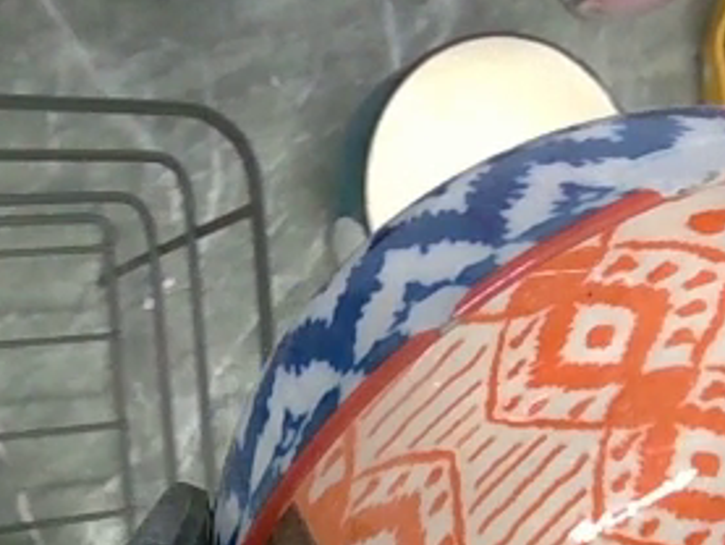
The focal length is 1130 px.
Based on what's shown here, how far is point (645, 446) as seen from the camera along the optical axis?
180mm

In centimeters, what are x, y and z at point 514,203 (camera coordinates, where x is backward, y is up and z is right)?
(-11.4, 0.7, 1.5)

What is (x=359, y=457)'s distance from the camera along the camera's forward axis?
16.4 centimetres

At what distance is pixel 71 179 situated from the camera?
0.40m

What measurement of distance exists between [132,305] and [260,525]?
30.7cm

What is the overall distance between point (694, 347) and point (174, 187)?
273 millimetres

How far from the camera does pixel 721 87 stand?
0.50 m

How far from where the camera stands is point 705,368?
6.89 inches

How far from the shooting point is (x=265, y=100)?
433 mm

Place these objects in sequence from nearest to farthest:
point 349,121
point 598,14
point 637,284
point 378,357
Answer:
1. point 378,357
2. point 637,284
3. point 349,121
4. point 598,14

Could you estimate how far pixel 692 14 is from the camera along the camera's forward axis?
52.4 centimetres

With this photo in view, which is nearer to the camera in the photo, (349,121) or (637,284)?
(637,284)

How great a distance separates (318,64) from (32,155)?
11.7cm

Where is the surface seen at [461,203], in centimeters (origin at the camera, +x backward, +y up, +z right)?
(-11.8, 0.7, 1.0)

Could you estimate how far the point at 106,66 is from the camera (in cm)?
40.8

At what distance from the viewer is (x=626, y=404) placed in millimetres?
178

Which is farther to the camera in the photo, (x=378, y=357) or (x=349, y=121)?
(x=349, y=121)

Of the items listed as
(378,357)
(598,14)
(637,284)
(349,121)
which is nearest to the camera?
(378,357)

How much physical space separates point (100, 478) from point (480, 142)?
0.599 ft

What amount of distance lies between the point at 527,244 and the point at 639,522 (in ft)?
0.30

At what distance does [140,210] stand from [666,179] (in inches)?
12.46

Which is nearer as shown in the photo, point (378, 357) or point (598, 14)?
point (378, 357)

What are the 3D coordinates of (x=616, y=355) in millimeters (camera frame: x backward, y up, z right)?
(-174, -13, 38)
